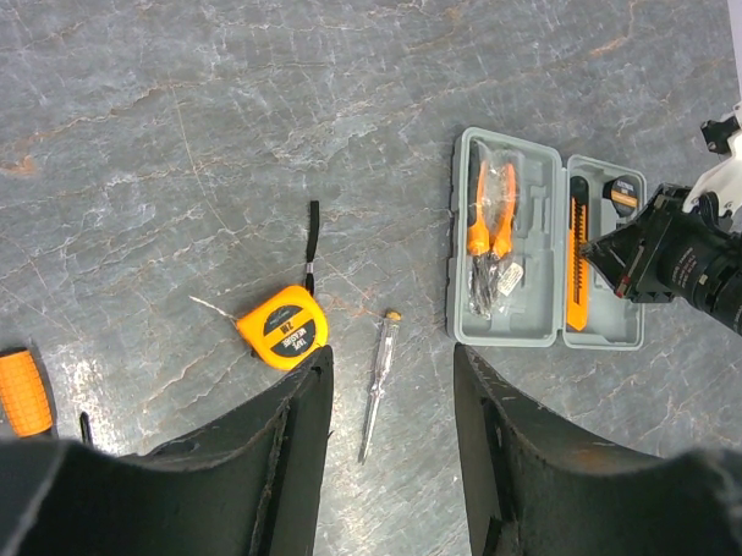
The tape measure lies roughly 23.2 centimeters from the fingertips.
The left-right offset of the grey case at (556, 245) with respect to the end effector is 16.4 centimeters to the right.
Measured from the fingertips, the slim tester screwdriver is 27.4 centimeters away.
The lateral correction needed for the pliers is to the right.
For the fingertips to be even with the grey case, the arm must advance 27.1 centimeters.
